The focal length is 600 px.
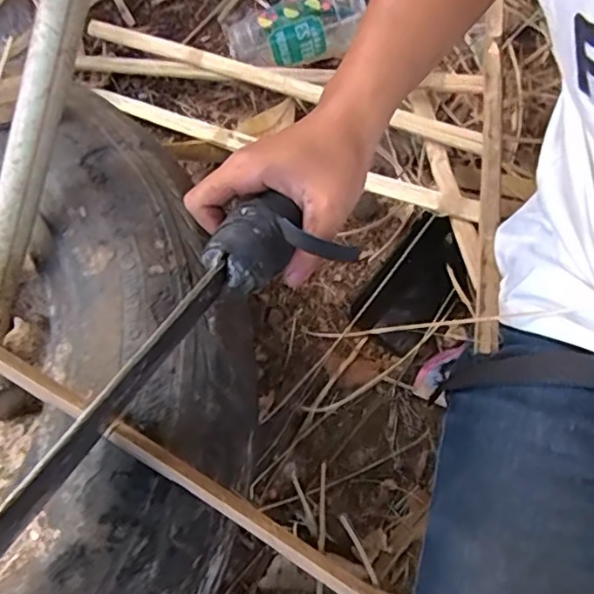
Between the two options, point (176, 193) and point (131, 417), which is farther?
point (176, 193)

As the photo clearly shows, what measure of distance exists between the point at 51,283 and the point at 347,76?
236 millimetres

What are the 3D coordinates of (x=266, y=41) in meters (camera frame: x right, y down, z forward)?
(-0.035, -0.291, 0.698)

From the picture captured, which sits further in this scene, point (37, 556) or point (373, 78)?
point (373, 78)

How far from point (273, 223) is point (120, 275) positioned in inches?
4.02

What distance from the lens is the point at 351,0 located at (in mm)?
691

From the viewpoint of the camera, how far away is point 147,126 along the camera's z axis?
69.9 cm

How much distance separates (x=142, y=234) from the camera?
1.260 feet

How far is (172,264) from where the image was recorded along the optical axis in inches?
14.83

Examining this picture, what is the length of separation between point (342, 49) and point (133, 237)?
1.504ft

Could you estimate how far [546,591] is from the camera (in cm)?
33.1

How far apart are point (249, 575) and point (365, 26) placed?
0.419 metres

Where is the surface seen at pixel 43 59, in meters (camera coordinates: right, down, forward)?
(-0.144, -0.135, 0.348)

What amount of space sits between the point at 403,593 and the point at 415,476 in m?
0.094

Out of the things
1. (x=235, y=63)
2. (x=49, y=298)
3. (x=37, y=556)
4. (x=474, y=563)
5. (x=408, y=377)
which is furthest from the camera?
(x=235, y=63)

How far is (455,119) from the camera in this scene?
0.687m

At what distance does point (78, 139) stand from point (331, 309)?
0.277m

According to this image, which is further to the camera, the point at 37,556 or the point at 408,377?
the point at 408,377

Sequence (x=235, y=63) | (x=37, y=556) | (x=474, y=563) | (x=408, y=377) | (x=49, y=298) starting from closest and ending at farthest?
(x=37, y=556)
(x=474, y=563)
(x=49, y=298)
(x=408, y=377)
(x=235, y=63)

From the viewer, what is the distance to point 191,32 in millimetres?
785

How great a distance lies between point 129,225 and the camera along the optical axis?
38.6 centimetres

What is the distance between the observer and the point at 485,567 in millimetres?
350

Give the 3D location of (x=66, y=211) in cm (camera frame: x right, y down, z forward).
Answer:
(-15.2, -5.6, 40.0)
